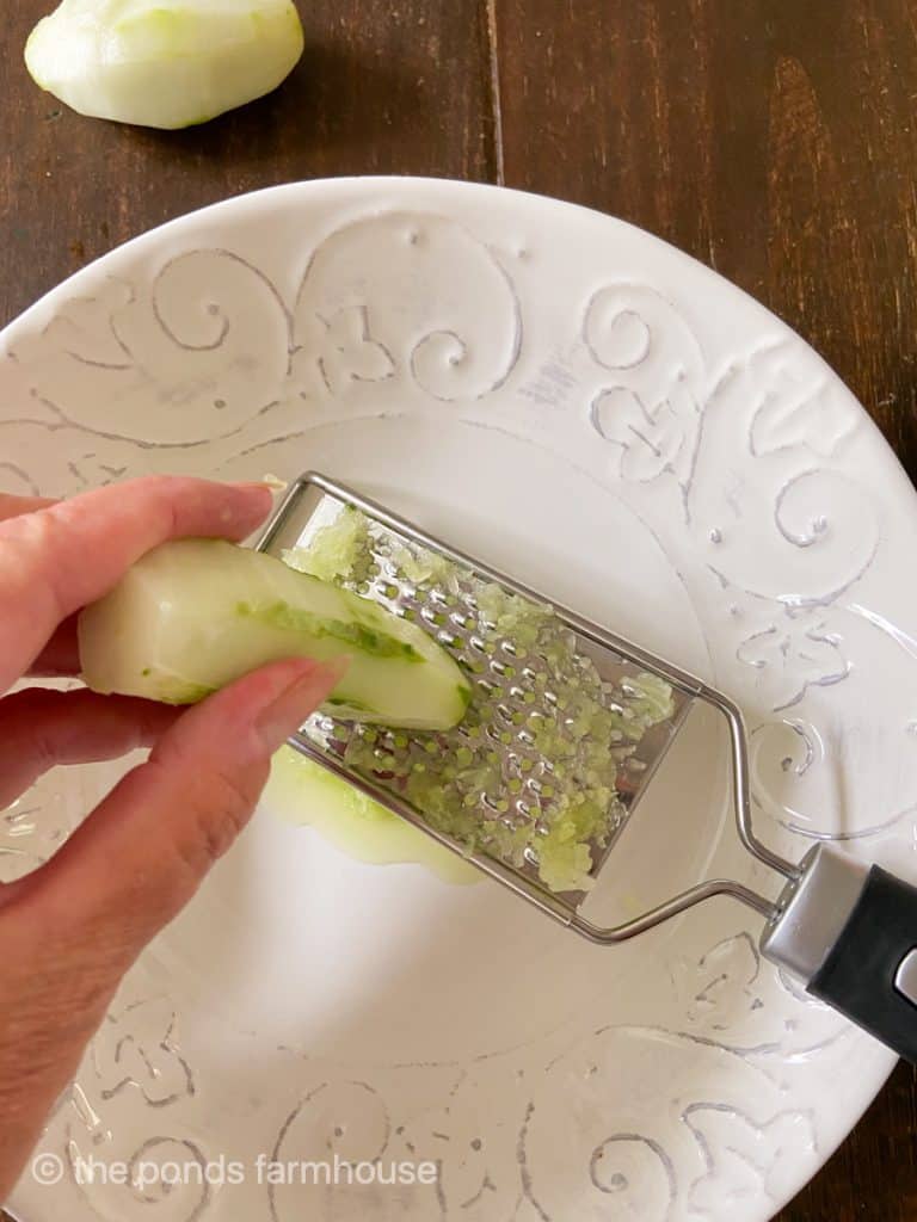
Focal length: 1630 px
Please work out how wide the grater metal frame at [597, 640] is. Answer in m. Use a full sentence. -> A gripper closing on the grater metal frame at [597, 640] needs an opening of about 0.066 m.
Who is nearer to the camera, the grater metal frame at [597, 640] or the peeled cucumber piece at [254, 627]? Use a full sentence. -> When the grater metal frame at [597, 640] and the peeled cucumber piece at [254, 627] are compared by distance to the camera, the closer is the peeled cucumber piece.
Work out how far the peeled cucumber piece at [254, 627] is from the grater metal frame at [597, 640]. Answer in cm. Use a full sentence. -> The estimated distance from the grater metal frame at [597, 640] to the peeled cucumber piece at [254, 627] is 10.3 cm.
